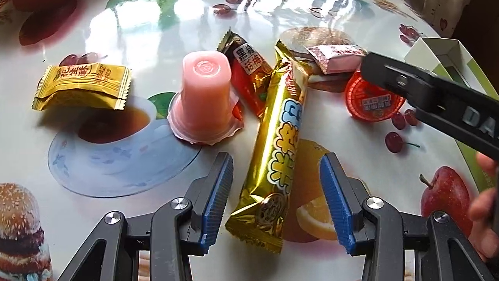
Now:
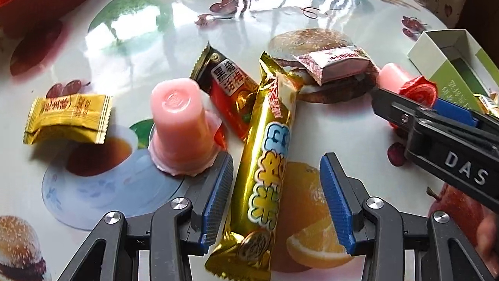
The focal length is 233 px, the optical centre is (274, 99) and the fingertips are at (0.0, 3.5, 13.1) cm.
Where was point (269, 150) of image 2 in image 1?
[286, 121]
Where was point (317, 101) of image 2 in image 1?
[324, 89]
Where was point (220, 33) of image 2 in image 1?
[236, 22]
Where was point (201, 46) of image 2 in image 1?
[220, 31]
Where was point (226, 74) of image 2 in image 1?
[246, 55]
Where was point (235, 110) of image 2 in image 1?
[253, 89]
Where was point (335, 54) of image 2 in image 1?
[341, 49]
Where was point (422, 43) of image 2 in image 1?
[418, 47]
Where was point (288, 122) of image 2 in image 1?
[302, 100]
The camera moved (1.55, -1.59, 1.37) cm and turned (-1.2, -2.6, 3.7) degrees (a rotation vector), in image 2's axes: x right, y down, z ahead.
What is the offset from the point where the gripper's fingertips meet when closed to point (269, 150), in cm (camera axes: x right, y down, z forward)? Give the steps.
In image 1: (286, 121)
Lens distortion: small
Corrected for the turn = (286, 121) rotated by (1.2, 2.6, -3.7) degrees = (298, 115)
Parallax in y = 115 - 150 = -35 px
Pixels from centre = 115 - 99 = 16 px
Depth = (focal length · move down - pixels from centre · move ahead) / parallax = (233 · (-1.59) - 16 · 1.37) / (-35) = (-370.47 - 21.92) / (-35) = -392.39 / (-35) = 11.2 cm
Right of the camera = (x - centre x) · depth / focal length = (269 - 274) · 11.2 / 233 = -0.2 cm
Down from the camera = (y - centre y) · depth / focal length = (150 - 99) · 11.2 / 233 = 2.5 cm
Offset = (right, down, depth) - fingertips = (-0.2, 2.5, 11.2) - (0.0, 3.5, 13.1) = (-0.2, -1.0, -1.9) cm
Would closing now pinch that exact spot? maybe
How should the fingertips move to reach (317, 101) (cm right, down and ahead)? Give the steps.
In image 1: (324, 89)
Lens distortion: small
Corrected for the turn = (324, 89) rotated by (1.2, 2.6, -3.7) degrees = (334, 80)
Parallax in y = 80 - 101 = -21 px
Pixels from centre = 80 - 99 = -19 px
Depth = (focal length · move down - pixels from centre · move ahead) / parallax = (233 · (-1.59) - (-19) · 1.37) / (-21) = (-370.47 - (-26.03)) / (-21) = -344.44 / (-21) = 16.4 cm
Right of the camera = (x - centre x) · depth / focal length = (317 - 274) · 16.4 / 233 = 3.0 cm
Down from the camera = (y - centre y) · depth / focal length = (101 - 99) · 16.4 / 233 = 0.1 cm
Offset = (right, down, depth) - fingertips = (3.0, 0.1, 16.4) - (0.0, 3.5, 13.1) = (3.0, -3.4, 3.3) cm
Would closing now pinch that exact spot? no
